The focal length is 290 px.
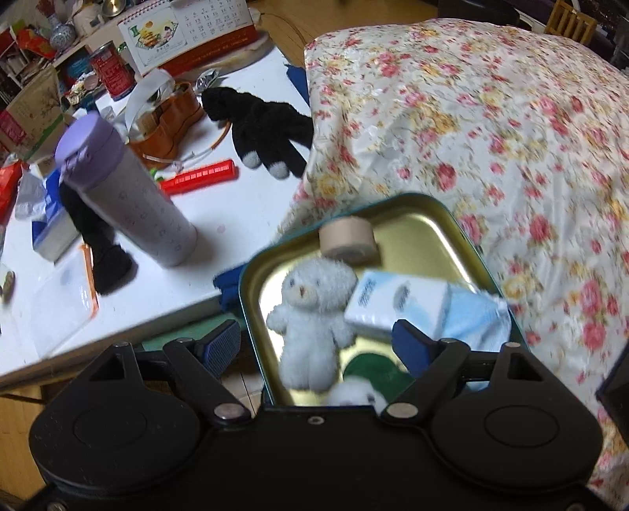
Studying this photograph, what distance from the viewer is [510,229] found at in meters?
0.201

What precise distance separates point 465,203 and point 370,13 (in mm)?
1715

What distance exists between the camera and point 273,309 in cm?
23.1

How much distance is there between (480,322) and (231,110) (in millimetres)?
387

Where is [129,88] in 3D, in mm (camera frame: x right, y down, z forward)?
(-438, -391, 496)

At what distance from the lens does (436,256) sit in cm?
24.9

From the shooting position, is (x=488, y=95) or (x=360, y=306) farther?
(x=488, y=95)

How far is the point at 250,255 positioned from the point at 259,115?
0.195m

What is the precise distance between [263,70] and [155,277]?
40.2 cm

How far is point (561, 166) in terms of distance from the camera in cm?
19.3

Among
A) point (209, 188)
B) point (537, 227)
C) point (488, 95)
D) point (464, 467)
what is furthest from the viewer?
point (209, 188)

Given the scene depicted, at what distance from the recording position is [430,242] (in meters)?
0.255

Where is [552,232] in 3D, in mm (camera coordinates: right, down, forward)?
(190, -20, 181)

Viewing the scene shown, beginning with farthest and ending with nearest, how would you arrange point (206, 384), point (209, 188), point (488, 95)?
point (209, 188) → point (488, 95) → point (206, 384)

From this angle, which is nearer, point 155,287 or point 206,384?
point 206,384

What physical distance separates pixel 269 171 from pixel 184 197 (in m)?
0.112

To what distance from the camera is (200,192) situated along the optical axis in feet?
1.088

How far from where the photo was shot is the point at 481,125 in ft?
0.762

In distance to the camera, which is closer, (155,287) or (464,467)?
(464,467)

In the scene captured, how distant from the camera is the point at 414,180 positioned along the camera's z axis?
27.4cm

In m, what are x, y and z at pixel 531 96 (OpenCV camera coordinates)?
(0.243, -0.181, 0.229)

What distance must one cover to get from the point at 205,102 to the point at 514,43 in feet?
1.641

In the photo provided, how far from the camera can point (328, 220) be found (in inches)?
9.60
